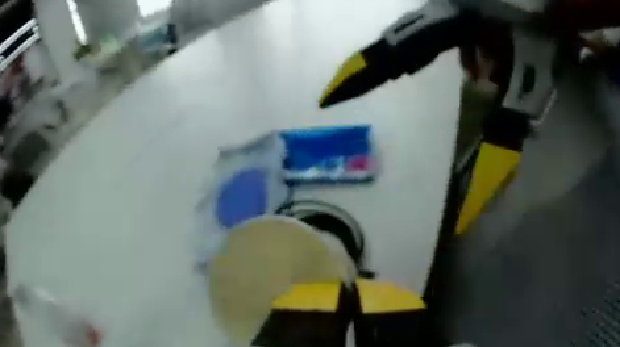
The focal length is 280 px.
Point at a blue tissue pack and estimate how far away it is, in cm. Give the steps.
Pixel: (323, 154)
Endpoints: (284, 157), (372, 152)
Span in the image = sqrt((372 - 284)^2 + (157 - 152)^2) = 88 px
True span: about 12.3 cm
Distance = focal length * true span / span in the image = 280 * 12.3 / 88 = 39.1 cm
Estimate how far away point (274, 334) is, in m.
0.071
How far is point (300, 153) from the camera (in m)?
0.388
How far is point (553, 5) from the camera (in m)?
0.103
